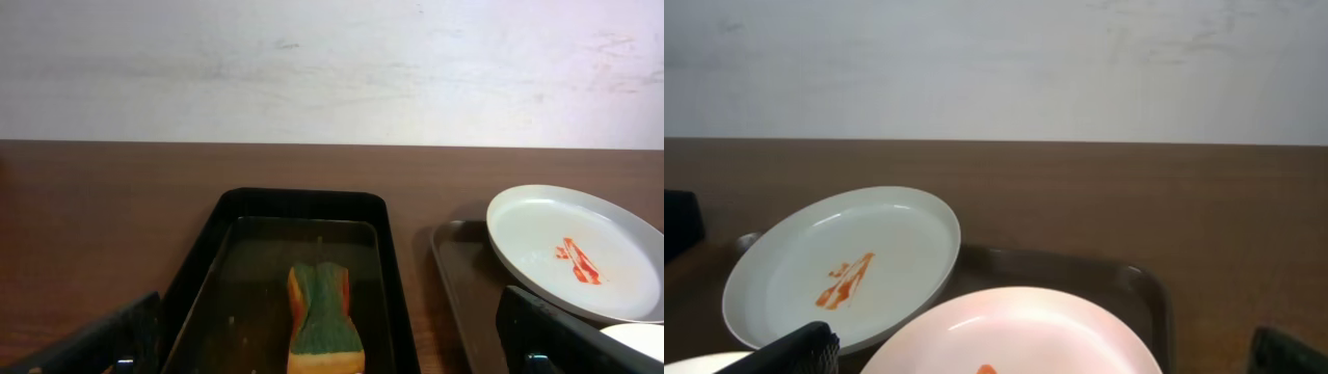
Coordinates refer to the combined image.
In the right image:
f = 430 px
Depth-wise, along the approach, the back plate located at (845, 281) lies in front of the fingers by 0.223 m.
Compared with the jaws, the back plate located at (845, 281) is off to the left.
